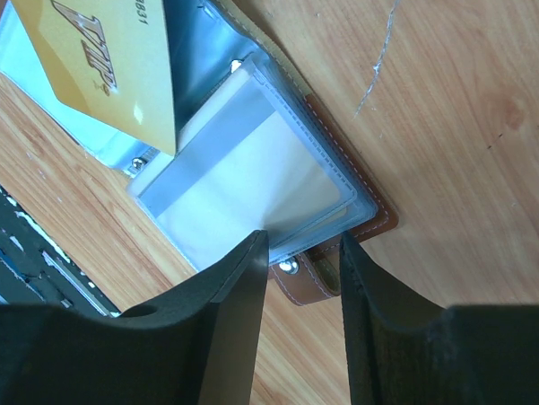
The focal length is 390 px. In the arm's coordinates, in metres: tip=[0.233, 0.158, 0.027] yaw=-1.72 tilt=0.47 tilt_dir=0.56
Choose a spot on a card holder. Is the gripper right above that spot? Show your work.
Card holder: at (197, 0)
Where the gripper would land: (301, 238)
Offset right in the picture ~ -0.031 m
Offset up in the picture ~ 0.082 m
Picture right, in the arm's axes = (cos(yaw), sin(yaw)) = (cos(-1.72), sin(-1.72)) = (-0.149, -0.989)
Picture up, in the arm's axes = (-sin(yaw), cos(yaw)) = (0.989, -0.149)
Move = offset right * picture right + offset up * picture up = -0.031 * (-0.149, -0.989) + 0.082 * (0.989, -0.149) = (0.086, 0.018) m
Target = tip + move = (0.233, 0.158) + (0.086, 0.018) = (0.319, 0.176) m
Distance to move = sqrt(0.086**2 + 0.018**2) = 0.088 m
Lined up (within 0.02 m)? 0.088 >= 0.02, so no
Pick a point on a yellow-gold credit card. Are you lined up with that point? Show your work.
Yellow-gold credit card: at (91, 16)
Where the gripper would land: (301, 238)
Offset right in the picture ~ -0.055 m
Offset up in the picture ~ 0.079 m
Picture right, in the arm's axes = (cos(yaw), sin(yaw)) = (cos(-1.72), sin(-1.72)) = (-0.149, -0.989)
Picture up, in the arm's axes = (-sin(yaw), cos(yaw)) = (0.989, -0.149)
Move = offset right * picture right + offset up * picture up = -0.055 * (-0.149, -0.989) + 0.079 * (0.989, -0.149) = (0.086, 0.043) m
Target = tip + move = (0.233, 0.158) + (0.086, 0.043) = (0.319, 0.201) m
Distance to move = sqrt(0.086**2 + 0.043**2) = 0.096 m
Lined up (within 0.02 m)? 0.096 >= 0.02, so no
